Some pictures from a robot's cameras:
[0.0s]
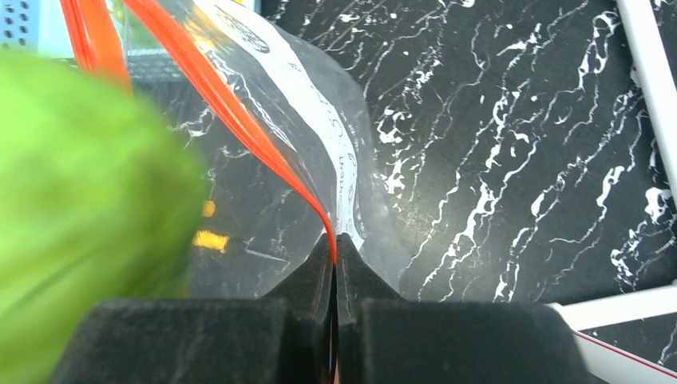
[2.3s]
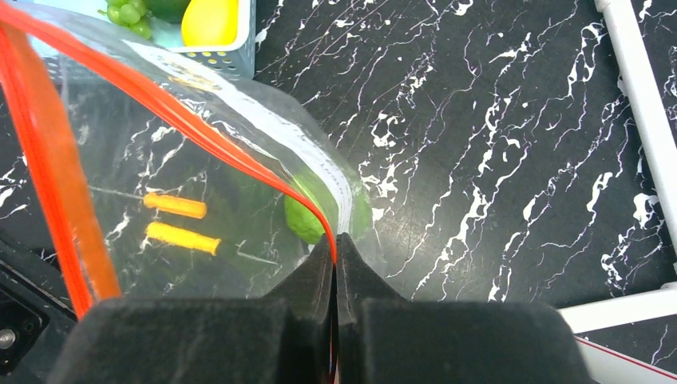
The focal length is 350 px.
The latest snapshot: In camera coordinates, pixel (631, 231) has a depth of 382 millimeters.
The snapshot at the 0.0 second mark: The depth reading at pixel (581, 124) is 389 millimeters.
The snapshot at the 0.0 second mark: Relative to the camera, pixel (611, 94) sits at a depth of 392 millimeters.
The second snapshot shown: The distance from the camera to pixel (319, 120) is 398 millimeters.
